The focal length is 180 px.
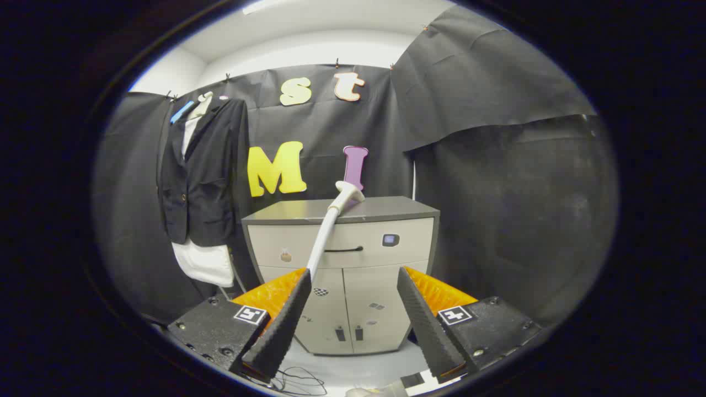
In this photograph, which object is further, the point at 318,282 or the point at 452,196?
the point at 452,196

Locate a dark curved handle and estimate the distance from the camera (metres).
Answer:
(343, 250), 0.429 metres

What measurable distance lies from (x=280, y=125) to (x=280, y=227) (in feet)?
2.463

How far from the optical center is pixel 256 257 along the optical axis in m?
0.429

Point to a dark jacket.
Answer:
(204,176)

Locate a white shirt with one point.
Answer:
[204,263]

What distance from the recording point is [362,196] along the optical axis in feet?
2.004

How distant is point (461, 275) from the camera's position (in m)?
0.586

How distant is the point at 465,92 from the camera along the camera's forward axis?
390 mm

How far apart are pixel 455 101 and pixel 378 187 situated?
2.202ft

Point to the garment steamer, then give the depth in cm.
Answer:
[331, 218], 38.8 cm

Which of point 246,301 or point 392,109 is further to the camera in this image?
point 392,109

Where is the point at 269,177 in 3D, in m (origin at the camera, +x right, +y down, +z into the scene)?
(-0.482, -0.148, 0.874)

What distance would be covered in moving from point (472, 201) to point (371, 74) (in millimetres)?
1051

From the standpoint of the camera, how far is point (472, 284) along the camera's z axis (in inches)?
20.05

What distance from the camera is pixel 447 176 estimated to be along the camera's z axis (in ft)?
2.220

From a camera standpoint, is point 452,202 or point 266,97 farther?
point 266,97

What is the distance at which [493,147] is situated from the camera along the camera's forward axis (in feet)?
1.343

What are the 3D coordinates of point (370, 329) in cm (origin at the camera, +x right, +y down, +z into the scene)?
(4.7, 56.3, 50.0)

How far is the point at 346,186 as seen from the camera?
1.742ft

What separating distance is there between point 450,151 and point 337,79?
2.774 feet

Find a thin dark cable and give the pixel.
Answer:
(298, 380)
